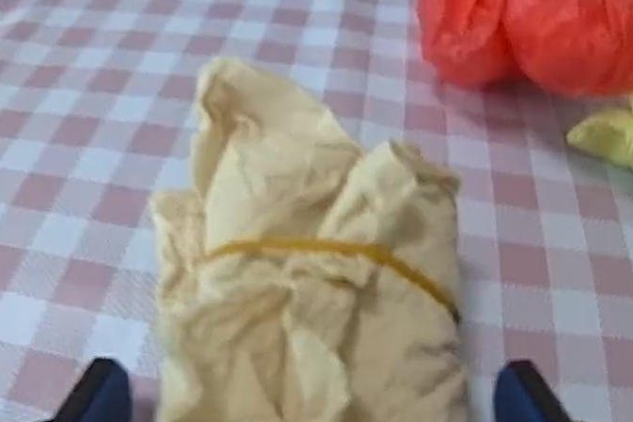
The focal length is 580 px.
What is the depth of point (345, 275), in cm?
10.4
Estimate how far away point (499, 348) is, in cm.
13.5
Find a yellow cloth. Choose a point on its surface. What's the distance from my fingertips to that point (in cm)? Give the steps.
Where the fingertips would meet: at (305, 367), depth: about 13.1 cm
Yellow cloth: at (310, 372), depth: about 9.3 cm
Ahead = object depth - fingertip depth = 9.3 - 13.1 = -3.8 cm
Right of the fingertips: about 0.1 cm
Down from the fingertips: about -0.9 cm
Straight-line distance = sqrt(ahead^2 + right^2 + down^2) = sqrt((-3.8)^2 + 0.1^2 + (-0.9)^2) = 3.9 cm
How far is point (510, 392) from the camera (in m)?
0.107
